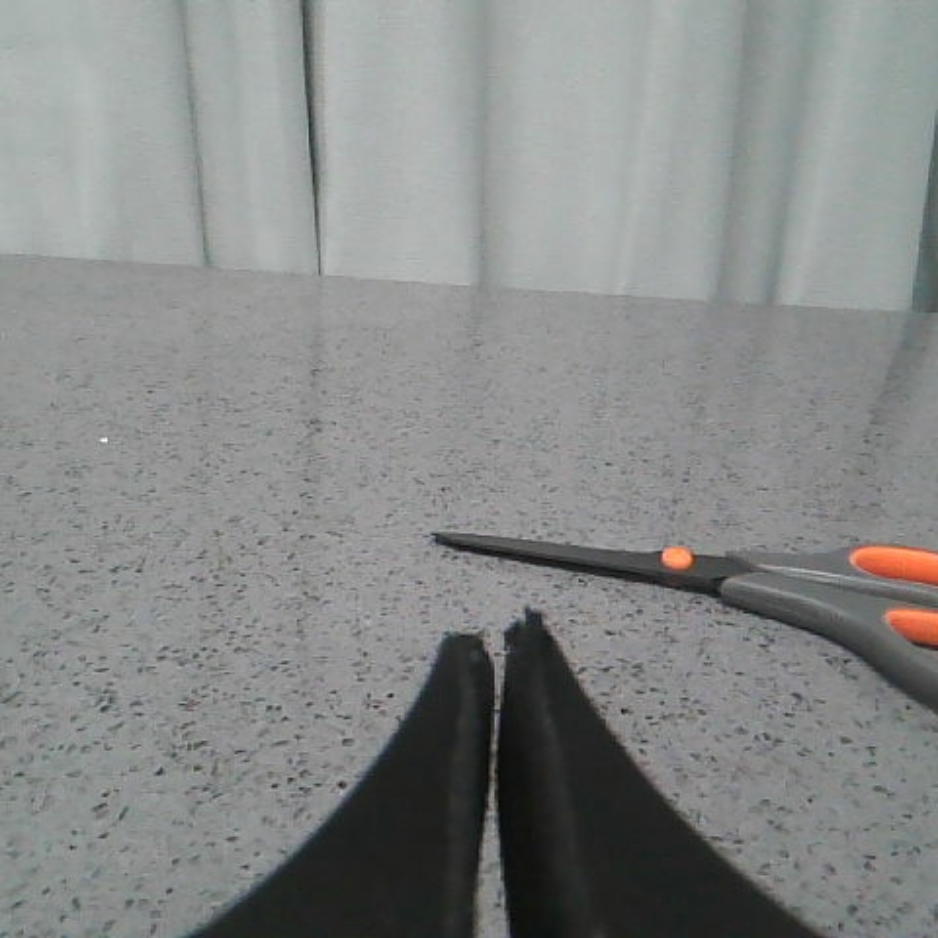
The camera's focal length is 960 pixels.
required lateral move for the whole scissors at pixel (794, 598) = right
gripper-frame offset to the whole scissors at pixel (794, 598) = right by 9.2 cm, down by 8.0 cm, forward by 16.1 cm
